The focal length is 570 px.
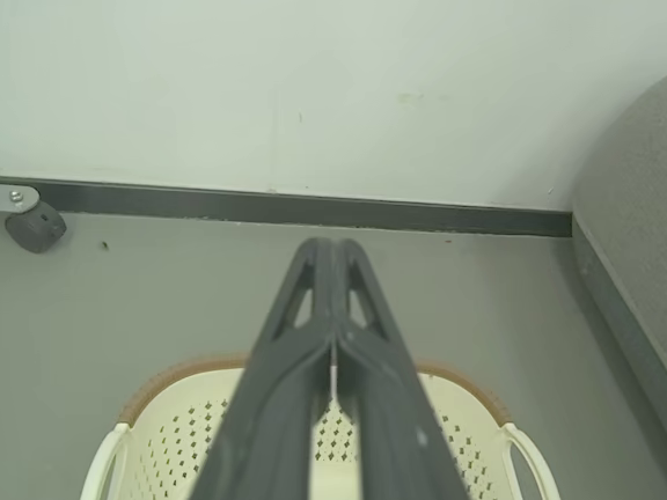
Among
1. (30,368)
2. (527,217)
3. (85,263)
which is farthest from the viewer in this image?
(527,217)

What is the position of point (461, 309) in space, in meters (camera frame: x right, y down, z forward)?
(0.165, 0.076, 0.729)

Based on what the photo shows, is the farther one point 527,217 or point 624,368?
point 527,217

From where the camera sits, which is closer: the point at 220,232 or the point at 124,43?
the point at 124,43

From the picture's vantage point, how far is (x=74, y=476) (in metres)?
0.507

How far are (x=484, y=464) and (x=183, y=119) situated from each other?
492mm

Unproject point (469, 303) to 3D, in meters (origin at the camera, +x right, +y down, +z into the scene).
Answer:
(0.177, 0.069, 0.737)

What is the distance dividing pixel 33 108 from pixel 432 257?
1.763 ft

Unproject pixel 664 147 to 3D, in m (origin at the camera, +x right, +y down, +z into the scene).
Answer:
(0.347, -0.108, 0.586)

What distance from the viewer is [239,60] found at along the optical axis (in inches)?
24.43

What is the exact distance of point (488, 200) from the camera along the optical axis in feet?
2.627

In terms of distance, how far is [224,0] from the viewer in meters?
0.573

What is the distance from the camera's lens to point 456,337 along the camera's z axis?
695 millimetres

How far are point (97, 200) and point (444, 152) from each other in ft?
1.495

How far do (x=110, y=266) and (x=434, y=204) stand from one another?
0.438 m

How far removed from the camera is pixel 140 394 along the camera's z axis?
413 millimetres

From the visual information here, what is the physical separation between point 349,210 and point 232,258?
176 mm

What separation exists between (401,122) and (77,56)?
379 mm

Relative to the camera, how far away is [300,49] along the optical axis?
0.617 metres

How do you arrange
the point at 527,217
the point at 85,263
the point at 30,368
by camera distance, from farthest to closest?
the point at 527,217 → the point at 85,263 → the point at 30,368

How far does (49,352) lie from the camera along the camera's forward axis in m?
0.589

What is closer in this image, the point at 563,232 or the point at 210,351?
the point at 210,351

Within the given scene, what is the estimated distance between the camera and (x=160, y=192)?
0.732 m
